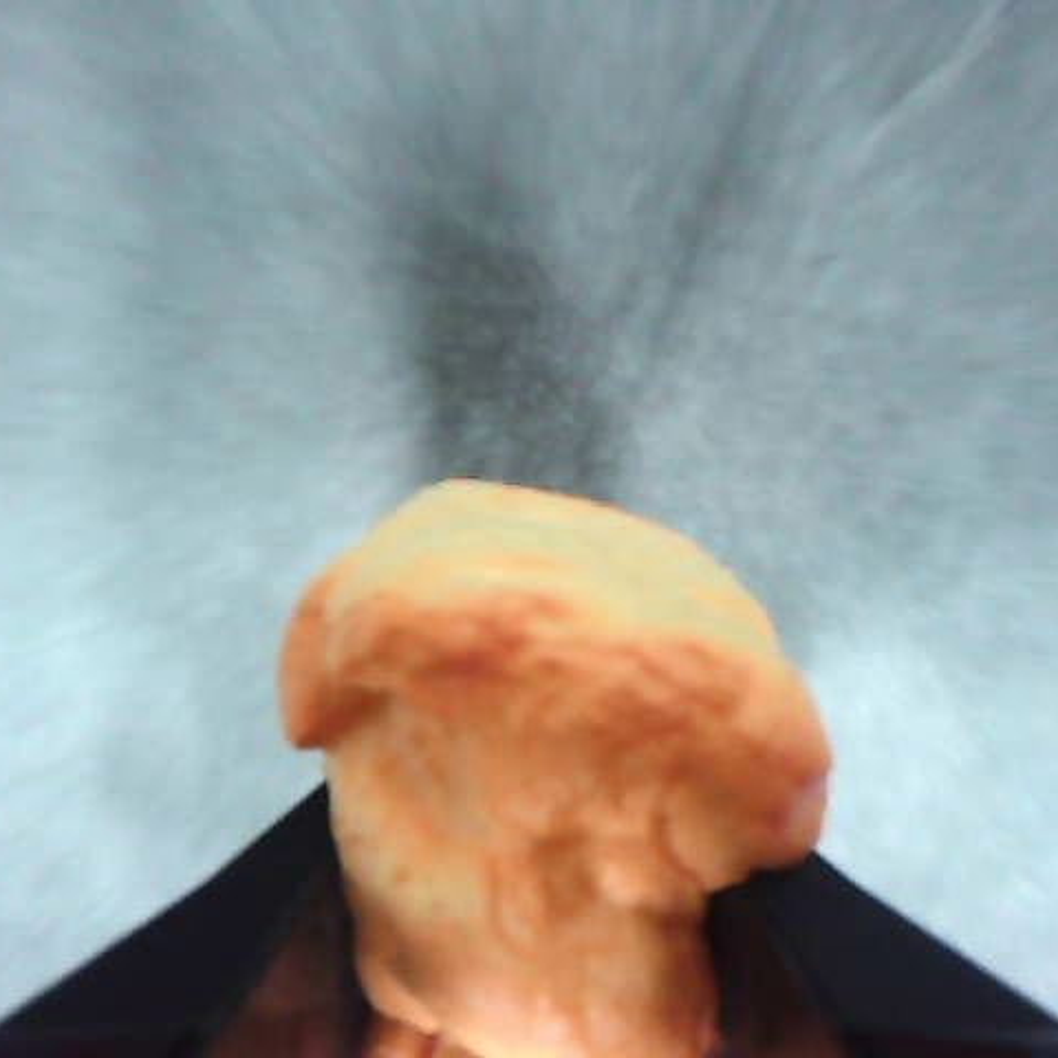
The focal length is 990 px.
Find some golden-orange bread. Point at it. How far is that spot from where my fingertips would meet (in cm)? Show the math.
Where the fingertips would meet: at (528, 764), depth ≈ 12.3 cm
Golden-orange bread: at (547, 752), depth ≈ 7.8 cm
Ahead = object depth - fingertip depth = 7.8 - 12.3 = -4.5 cm
Right of the fingertips ≈ 0.1 cm
Down from the fingertips ≈ -1.2 cm
Straight-line distance = √(ahead² + right² + down²) = √((-4.5)² + 0.1² + (-1.2)²) = 4.7 cm
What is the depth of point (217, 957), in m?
0.07
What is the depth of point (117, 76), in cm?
11.3
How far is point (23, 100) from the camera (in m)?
0.11
